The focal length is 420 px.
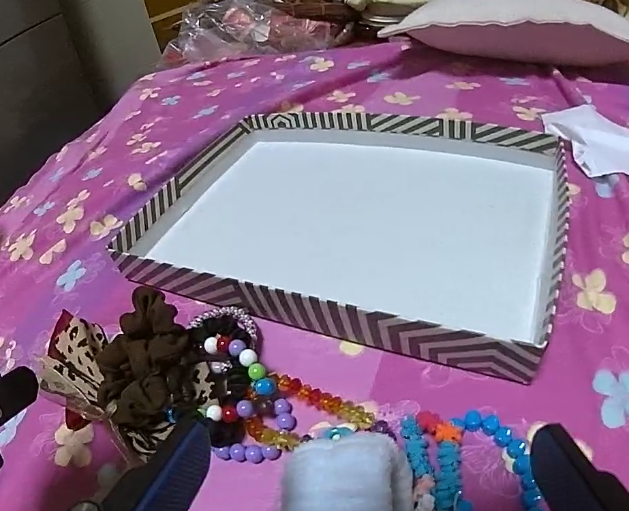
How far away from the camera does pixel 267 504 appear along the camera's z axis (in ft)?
0.594

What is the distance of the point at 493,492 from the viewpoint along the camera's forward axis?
6.25 inches

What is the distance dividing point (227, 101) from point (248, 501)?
0.592m

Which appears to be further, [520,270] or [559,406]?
[520,270]

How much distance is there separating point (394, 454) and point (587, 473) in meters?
0.096

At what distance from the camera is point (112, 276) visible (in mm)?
355

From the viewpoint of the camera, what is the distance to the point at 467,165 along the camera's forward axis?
0.351 m

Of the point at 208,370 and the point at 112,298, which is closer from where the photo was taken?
the point at 208,370

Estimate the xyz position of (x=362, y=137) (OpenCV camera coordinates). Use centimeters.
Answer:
(4.6, -11.9, 40.6)

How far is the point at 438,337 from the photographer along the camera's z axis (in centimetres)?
19.8

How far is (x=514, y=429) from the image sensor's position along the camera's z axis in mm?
179

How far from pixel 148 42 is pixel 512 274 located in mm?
1656

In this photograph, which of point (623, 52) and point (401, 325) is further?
point (623, 52)

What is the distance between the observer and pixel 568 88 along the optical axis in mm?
427

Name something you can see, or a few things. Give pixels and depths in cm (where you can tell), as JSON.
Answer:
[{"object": "striped box lid", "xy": [365, 324], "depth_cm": 21.9}, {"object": "brown scrunchie", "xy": [147, 351], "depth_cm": 21.0}, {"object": "blue bead bracelet", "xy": [505, 481]}, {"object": "pillow", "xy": [529, 28], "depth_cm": 43.8}]

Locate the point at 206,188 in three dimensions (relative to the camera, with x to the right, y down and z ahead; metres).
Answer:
(-0.112, -0.070, 0.416)

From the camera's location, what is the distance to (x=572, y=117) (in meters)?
0.369

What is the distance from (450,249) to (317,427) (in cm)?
15.2
